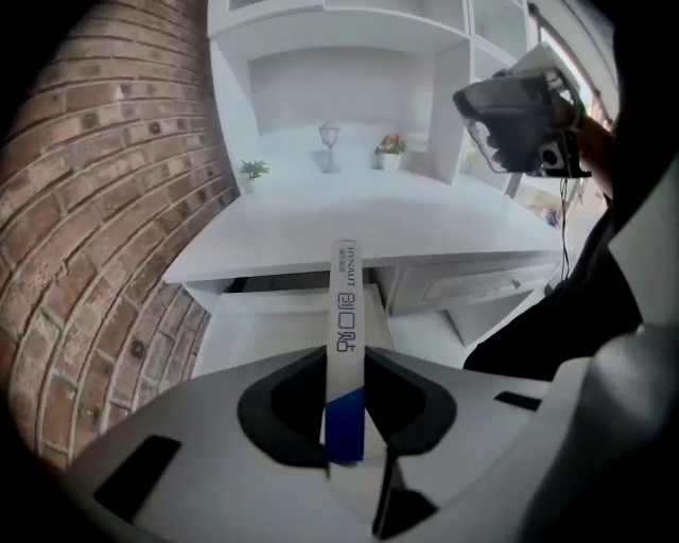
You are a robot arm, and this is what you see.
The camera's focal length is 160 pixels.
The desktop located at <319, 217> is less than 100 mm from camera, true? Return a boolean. false
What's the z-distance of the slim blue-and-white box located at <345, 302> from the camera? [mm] It's about 102 mm away.
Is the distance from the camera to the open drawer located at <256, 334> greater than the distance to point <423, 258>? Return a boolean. true
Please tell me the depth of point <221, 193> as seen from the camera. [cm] 48.8 cm from the camera.
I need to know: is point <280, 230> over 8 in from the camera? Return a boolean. true
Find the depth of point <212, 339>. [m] Roughly 0.246 m from the viewpoint.
